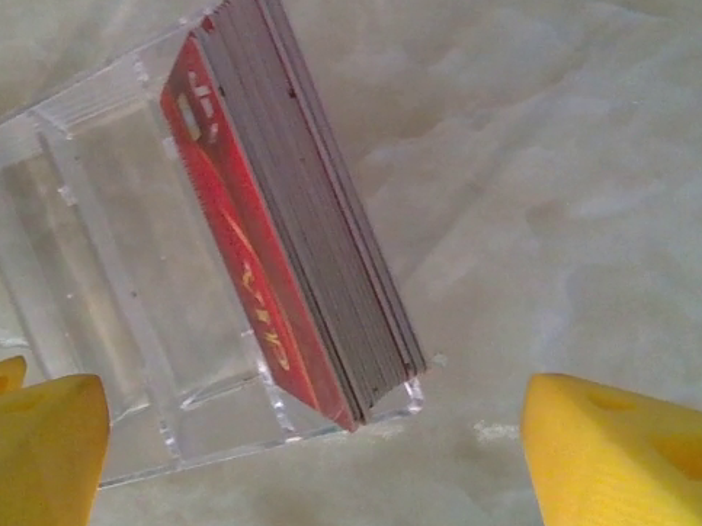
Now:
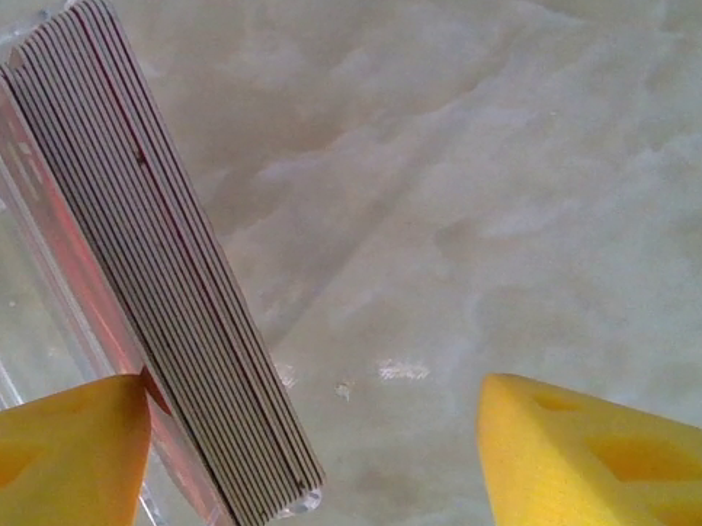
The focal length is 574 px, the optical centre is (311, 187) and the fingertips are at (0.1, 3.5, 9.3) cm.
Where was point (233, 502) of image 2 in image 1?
[353, 381]
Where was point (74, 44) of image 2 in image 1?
[248, 10]
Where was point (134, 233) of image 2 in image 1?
[284, 148]
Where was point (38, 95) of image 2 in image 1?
[220, 46]
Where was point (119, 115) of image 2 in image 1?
[278, 61]
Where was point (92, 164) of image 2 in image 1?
[256, 96]
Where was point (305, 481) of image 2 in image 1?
[412, 364]
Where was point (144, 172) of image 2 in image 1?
[294, 103]
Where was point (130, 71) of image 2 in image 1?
[287, 29]
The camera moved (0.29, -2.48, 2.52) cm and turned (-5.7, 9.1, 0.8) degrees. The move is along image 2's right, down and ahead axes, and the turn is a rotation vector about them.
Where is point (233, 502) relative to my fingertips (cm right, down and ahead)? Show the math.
Same point in image 1: (353, 381)
Lens distortion: small
Without the rotation = (353, 381) rotated by (5.7, -9.1, -0.8) degrees = (264, 319)
Shift in y = 319 - 502 = -183 px
Pixels from centre = 319 - 187 = 132 px
Depth = (focal length * move down - pixels from centre * move ahead) / shift = (574 * (-2.48) - 132 * 2.52) / (-183) = (-1423.52 - 332.64) / (-183) = -1756.16 / (-183) = 9.6 cm
Right of the camera = (x - centre x) * depth / focal length = (233 - 311) * 9.6 / 574 = -1.3 cm
Down from the camera = (y - centre y) * depth / focal length = (502 - 187) * 9.6 / 574 = 5.3 cm
From the fingertips = (right, down, depth) - fingertips = (-1.3, 5.3, 9.6) - (0.1, 3.5, 9.3) = (-1.4, 1.8, 0.3) cm
Between the fingers? maybe
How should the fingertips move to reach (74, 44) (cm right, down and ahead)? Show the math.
Same point in image 1: (248, 10)
Lens distortion: small
Without the rotation = (248, 10) rotated by (5.7, -9.1, -0.8) degrees = (146, -60)
Shift in y = -60 - 44 = -104 px
Pixels from centre = -60 - 187 = -247 px
Depth = (focal length * move down - pixels from centre * move ahead) / shift = (574 * (-2.48) - (-247) * 2.52) / (-104) = (-1423.52 - (-622.44)) / (-104) = -801.08 / (-104) = 7.7 cm
Right of the camera = (x - centre x) * depth / focal length = (74 - 311) * 7.7 / 574 = -3.2 cm
Down from the camera = (y - centre y) * depth / focal length = (44 - 187) * 7.7 / 574 = -1.9 cm
From the fingertips = (right, down, depth) - fingertips = (-3.2, -1.9, 7.7) - (0.1, 3.5, 9.3) = (-3.3, -5.4, -1.6) cm
Between the fingers? no
